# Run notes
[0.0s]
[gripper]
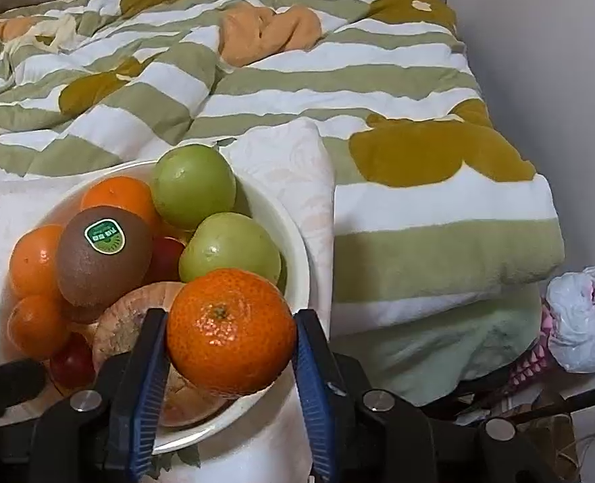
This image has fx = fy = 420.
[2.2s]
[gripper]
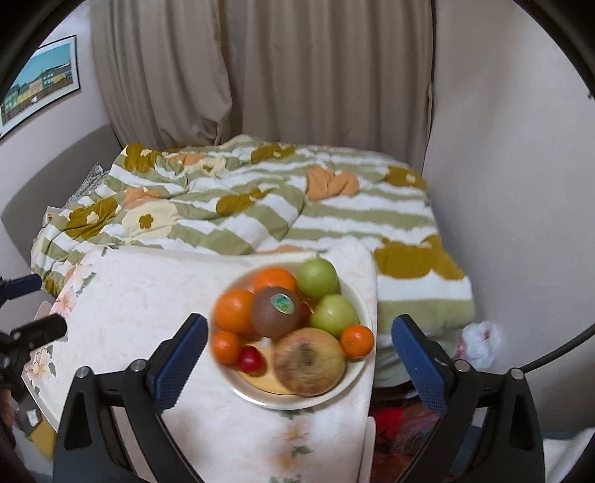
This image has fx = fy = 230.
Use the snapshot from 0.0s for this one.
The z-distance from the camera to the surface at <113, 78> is 664 mm.
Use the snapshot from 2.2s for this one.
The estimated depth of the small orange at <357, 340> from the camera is 212 mm.
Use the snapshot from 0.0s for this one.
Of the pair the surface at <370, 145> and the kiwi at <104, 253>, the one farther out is the surface at <370, 145>.
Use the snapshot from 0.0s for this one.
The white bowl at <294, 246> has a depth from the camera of 237 mm.
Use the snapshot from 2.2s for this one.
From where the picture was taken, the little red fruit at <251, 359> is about 230 mm away.
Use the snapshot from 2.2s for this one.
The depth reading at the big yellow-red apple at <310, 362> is 195 mm.
